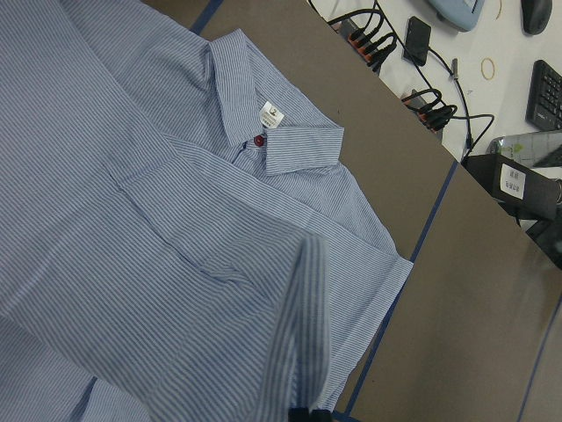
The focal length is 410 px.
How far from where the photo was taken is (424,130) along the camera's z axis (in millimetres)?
579

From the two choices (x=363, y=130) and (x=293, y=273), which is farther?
(x=363, y=130)

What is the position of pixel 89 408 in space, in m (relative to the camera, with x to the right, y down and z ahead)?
(-0.165, 0.168, 0.350)

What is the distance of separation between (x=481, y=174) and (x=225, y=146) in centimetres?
54.5

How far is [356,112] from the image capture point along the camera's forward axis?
0.51 metres

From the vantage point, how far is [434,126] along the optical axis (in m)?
0.69

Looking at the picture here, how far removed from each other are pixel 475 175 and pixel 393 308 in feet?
1.18

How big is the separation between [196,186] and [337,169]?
0.18 metres

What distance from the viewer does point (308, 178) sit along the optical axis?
0.48 meters

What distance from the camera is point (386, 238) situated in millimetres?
542

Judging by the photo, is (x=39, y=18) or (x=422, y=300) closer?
(x=39, y=18)

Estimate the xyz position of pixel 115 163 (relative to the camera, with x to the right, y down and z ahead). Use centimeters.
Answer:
(-14.5, -4.4, 35.8)

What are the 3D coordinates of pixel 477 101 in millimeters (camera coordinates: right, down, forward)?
(393, -225, 819)

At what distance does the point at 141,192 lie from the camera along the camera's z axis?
371 millimetres

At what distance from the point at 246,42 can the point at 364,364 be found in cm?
41.6

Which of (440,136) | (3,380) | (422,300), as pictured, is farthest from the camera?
(440,136)

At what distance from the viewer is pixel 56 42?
13.33 inches

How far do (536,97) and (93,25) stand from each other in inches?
35.97

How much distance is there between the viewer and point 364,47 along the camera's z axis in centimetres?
62.1

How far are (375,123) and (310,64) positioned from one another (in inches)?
4.69

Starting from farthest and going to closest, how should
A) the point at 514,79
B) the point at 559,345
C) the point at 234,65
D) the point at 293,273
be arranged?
the point at 514,79 > the point at 559,345 > the point at 234,65 > the point at 293,273

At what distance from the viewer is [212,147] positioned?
41.2cm

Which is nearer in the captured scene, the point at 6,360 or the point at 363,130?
the point at 6,360
